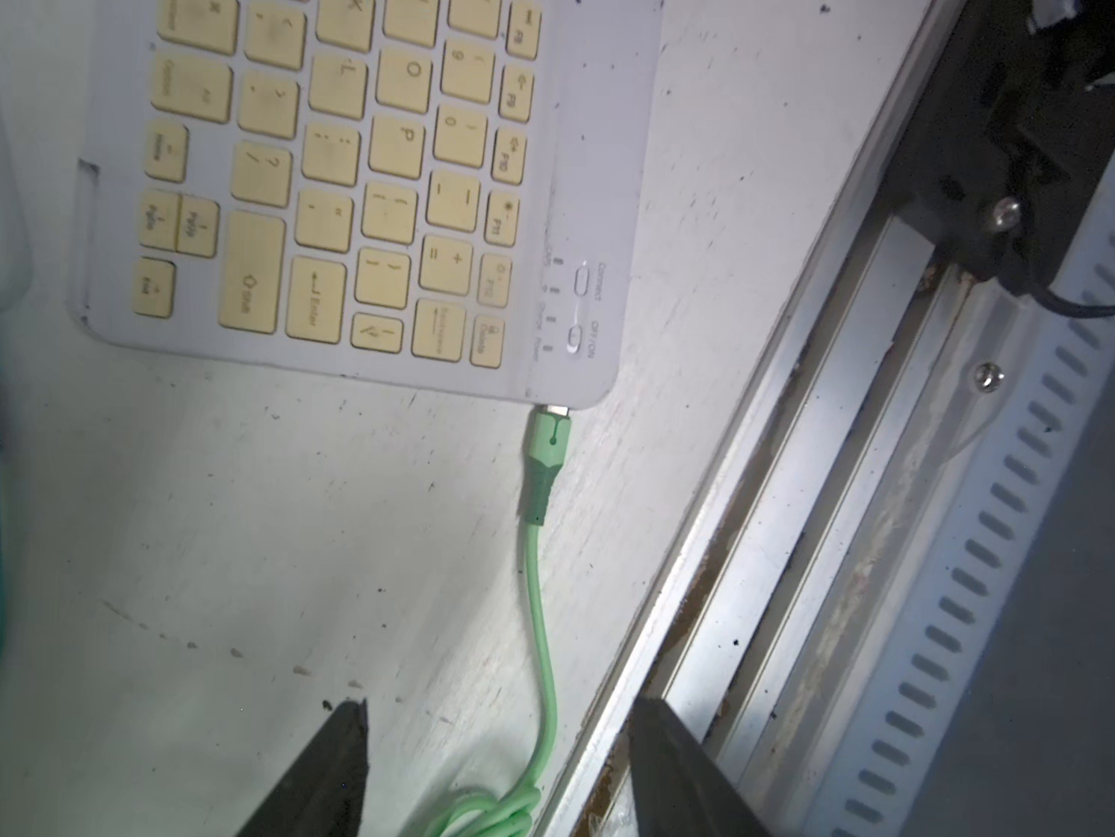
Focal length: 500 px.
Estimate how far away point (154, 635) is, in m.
0.139
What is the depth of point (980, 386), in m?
0.177
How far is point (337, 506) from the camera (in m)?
0.146
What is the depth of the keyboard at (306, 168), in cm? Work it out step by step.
True size ≈ 15.0 cm
Opposite edges: (85, 144), (637, 206)
Size in pixels = sqrt((637 - 85)^2 + (206 - 144)^2) = 555 px
Depth = focal length * true size / size in pixels = 500 * 15.0 / 555 = 13.5 cm
